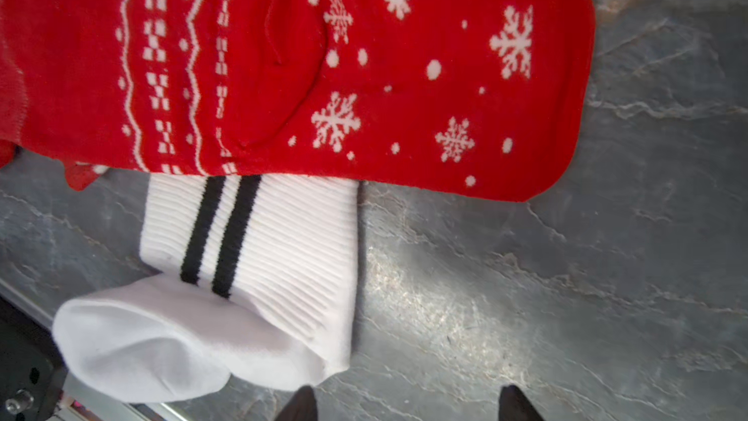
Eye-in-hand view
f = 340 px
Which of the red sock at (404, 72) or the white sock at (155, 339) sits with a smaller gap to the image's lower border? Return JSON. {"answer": "the white sock"}
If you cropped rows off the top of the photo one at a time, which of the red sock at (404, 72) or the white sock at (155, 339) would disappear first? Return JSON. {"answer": "the red sock"}
